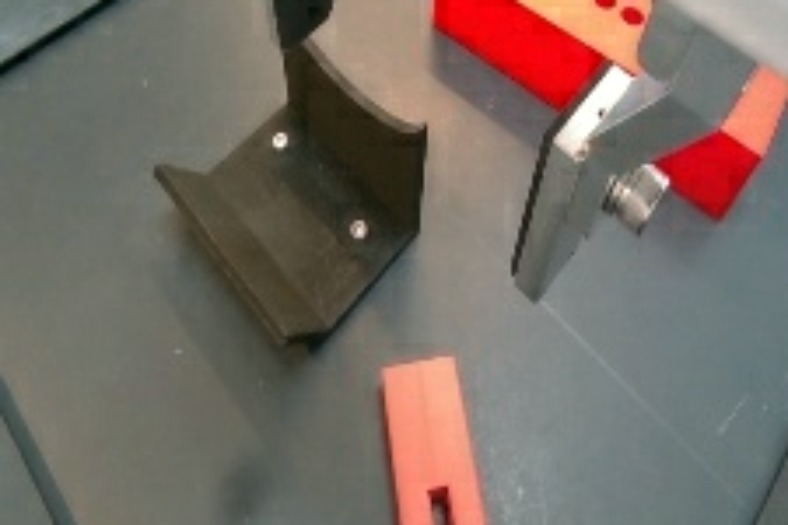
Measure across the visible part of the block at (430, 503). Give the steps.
Actual size ≈ 3.9 cm
Edges: (400, 508), (480, 497)
Apparent size = √((480 - 400)² + (508 - 497)²) = 81 px
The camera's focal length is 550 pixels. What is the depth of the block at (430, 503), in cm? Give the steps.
Depth = focal length · actual size / apparent size = 550 · 3.9 / 81 = 26.5 cm
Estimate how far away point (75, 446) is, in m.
0.29
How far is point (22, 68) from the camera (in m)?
0.41
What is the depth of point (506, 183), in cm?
36.3
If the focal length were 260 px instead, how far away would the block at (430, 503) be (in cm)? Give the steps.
Depth = focal length · actual size / apparent size = 260 · 3.9 / 81 = 12.5 cm
